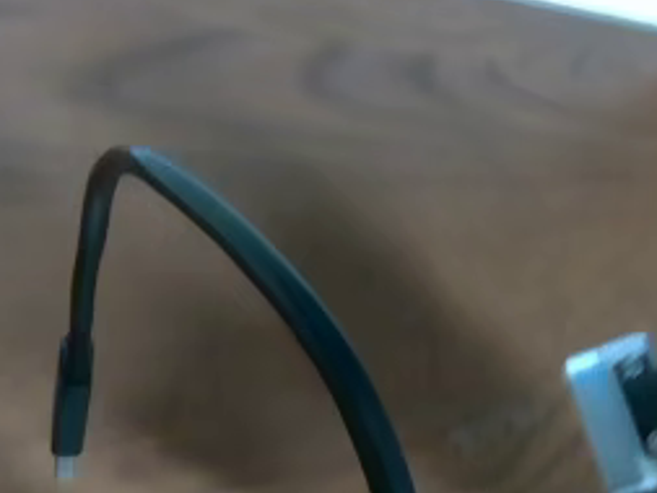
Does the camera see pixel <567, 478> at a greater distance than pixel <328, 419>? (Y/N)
Y.
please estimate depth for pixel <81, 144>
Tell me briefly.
About 38.9 centimeters.
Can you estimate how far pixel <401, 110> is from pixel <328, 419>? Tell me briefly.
About 21.0 centimeters.
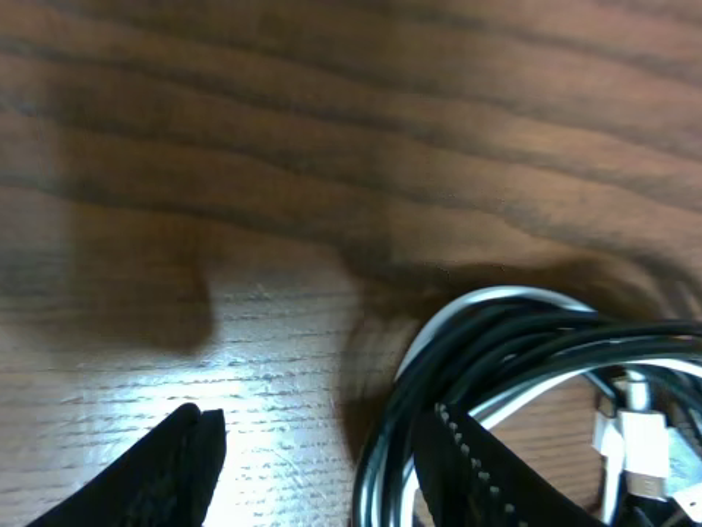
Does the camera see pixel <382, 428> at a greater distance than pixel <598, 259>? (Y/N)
N.
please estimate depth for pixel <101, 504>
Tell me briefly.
About 5.6 centimeters.
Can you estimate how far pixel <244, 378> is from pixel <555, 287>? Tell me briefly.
About 8.7 centimeters.
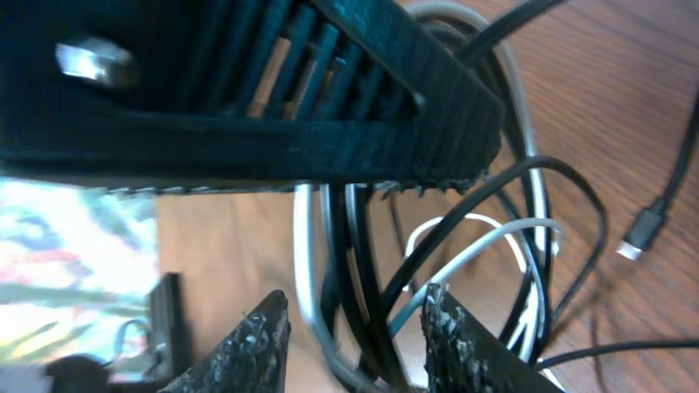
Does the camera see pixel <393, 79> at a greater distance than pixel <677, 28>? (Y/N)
N.
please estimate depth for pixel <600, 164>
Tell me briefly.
About 25.6 centimeters.
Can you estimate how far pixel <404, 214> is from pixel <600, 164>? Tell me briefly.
About 16.2 centimeters.
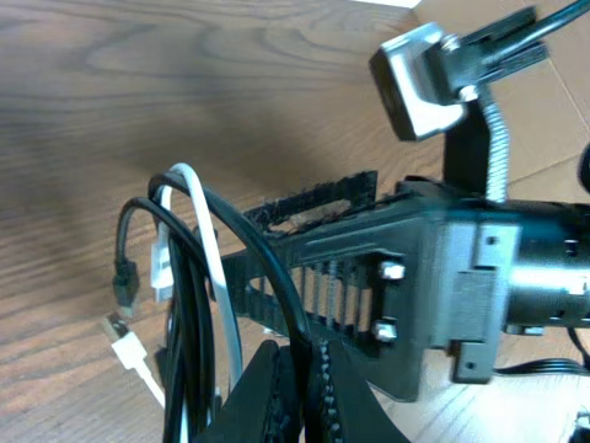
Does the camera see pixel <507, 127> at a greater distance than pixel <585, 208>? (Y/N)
Y.
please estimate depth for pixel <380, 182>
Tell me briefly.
About 55.0 centimeters.
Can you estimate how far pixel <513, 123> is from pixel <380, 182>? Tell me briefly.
About 37.6 centimeters.
